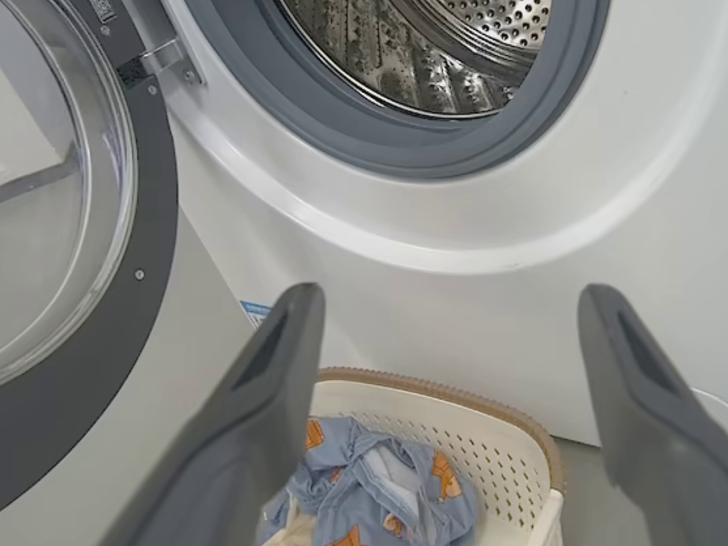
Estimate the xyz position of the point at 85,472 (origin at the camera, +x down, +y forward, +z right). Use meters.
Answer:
(0.218, 0.770, -0.306)

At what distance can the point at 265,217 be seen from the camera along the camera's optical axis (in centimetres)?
56.6

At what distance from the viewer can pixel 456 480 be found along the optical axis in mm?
512

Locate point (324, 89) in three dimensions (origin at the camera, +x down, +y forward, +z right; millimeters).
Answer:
(-142, 494, -31)

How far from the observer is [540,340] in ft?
1.594

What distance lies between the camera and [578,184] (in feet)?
1.289

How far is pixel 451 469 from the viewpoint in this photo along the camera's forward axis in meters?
0.518

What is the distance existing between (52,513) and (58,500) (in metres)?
0.015

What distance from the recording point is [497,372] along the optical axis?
1.779ft

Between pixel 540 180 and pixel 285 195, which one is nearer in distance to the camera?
pixel 540 180

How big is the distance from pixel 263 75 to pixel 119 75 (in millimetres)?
103

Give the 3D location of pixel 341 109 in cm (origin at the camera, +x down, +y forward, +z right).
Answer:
(-12.5, 48.7, -1.7)

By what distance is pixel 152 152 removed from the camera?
500mm

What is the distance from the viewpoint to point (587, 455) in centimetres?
55.3

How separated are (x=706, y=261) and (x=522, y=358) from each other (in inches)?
7.33

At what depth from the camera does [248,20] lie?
1.555 feet

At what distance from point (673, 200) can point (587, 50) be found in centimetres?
9.7

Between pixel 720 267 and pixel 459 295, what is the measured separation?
199mm

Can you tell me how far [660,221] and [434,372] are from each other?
287mm

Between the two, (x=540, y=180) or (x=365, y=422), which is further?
(x=365, y=422)
